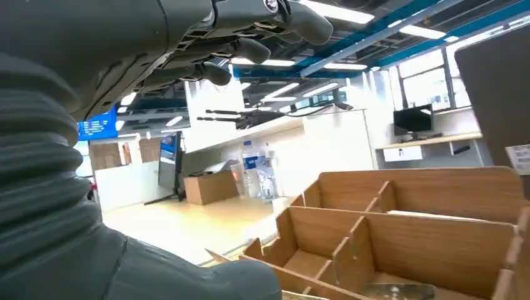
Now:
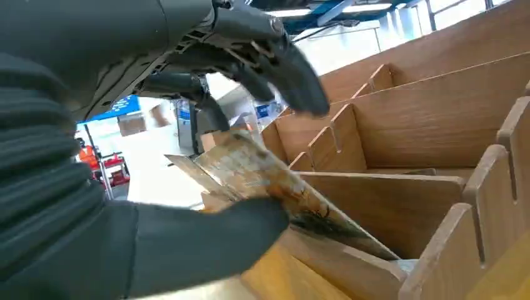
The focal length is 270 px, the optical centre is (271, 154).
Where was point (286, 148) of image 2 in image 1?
[298, 234]
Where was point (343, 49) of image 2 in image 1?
[336, 125]
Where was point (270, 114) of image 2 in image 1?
[258, 166]
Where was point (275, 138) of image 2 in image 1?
[288, 223]
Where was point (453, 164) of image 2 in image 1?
[451, 287]
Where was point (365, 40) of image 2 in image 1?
[355, 119]
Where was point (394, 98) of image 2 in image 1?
[404, 223]
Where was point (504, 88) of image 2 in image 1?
[492, 243]
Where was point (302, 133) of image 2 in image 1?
[313, 226]
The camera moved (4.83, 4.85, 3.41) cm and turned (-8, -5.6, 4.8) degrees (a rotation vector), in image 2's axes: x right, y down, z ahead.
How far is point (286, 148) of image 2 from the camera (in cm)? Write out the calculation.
In image 1: (298, 234)
Lens distortion: small
Corrected for the turn = (298, 234) rotated by (8, 5.6, -4.8) degrees = (329, 192)
Disparity in y = 192 - 148 = 44 px
Pixels from centre = 192 - 154 = 38 px
Depth = (focal length · move down - pixels from centre · move ahead) / disparity = (270 · 4.85 - 38 · 3.41) / 44 = (1309.5 - 129.58) / 44 = 1179.92 / 44 = 26.8 cm
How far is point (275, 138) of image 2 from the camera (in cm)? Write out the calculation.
In image 1: (288, 223)
Lens distortion: small
Corrected for the turn = (288, 223) rotated by (8, 5.6, -4.8) degrees = (318, 182)
Disparity in y = 182 - 138 = 44 px
Pixels from centre = 182 - 154 = 28 px
Depth = (focal length · move down - pixels from centre · move ahead) / disparity = (270 · 4.85 - 28 · 3.41) / 44 = (1309.5 - 95.48) / 44 = 1214.02 / 44 = 27.6 cm
